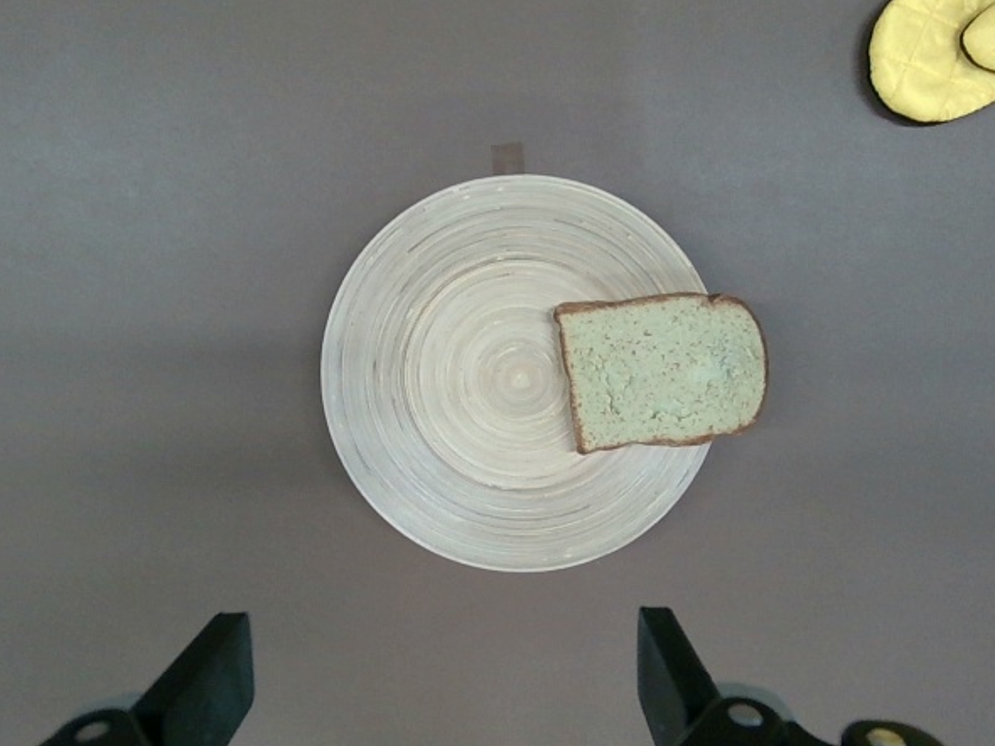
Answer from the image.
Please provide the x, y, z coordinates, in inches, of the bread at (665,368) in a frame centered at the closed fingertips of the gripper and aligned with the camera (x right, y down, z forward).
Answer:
5.4, -2.6, 12.1
